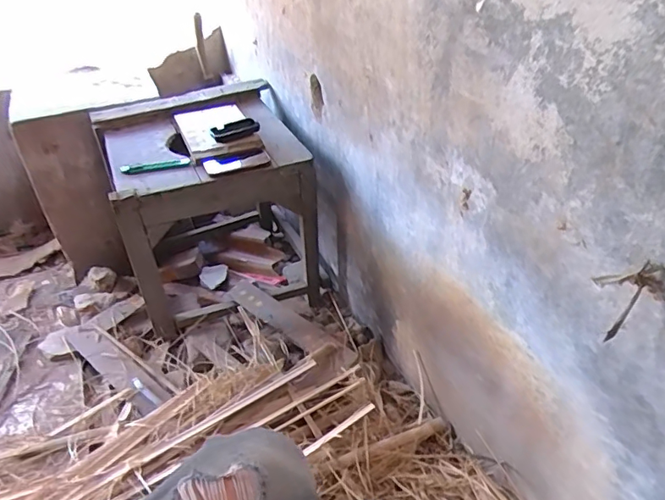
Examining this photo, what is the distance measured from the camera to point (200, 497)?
38.6cm

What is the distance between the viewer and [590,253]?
567 mm

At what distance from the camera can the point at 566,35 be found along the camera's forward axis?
1.663 ft

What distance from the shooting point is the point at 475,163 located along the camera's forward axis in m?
0.691

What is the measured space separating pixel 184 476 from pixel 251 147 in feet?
2.872

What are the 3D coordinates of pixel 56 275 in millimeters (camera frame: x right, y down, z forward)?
(-820, 77, 1520)

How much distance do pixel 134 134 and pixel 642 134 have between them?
1.197 metres

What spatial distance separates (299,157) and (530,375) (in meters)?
0.680

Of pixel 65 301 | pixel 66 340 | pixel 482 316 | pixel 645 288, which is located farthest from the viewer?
pixel 65 301

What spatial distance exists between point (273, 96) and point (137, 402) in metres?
0.882

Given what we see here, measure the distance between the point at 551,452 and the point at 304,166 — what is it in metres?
0.705

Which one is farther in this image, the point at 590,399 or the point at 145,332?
the point at 145,332

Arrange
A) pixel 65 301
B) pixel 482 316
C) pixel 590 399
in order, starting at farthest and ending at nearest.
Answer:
pixel 65 301, pixel 482 316, pixel 590 399

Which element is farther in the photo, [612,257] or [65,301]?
[65,301]

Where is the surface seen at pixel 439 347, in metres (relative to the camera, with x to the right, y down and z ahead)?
(0.203, 0.183, 0.969)

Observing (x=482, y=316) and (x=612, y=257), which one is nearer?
(x=612, y=257)

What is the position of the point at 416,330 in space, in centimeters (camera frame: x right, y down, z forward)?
(16.9, 16.2, 102.9)

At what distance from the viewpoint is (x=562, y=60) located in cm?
52.1

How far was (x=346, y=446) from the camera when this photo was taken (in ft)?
3.207

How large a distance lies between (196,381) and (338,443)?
34.0 cm

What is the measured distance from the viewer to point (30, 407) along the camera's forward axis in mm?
1133

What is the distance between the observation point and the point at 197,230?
1552mm

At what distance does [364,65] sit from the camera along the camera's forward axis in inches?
34.32
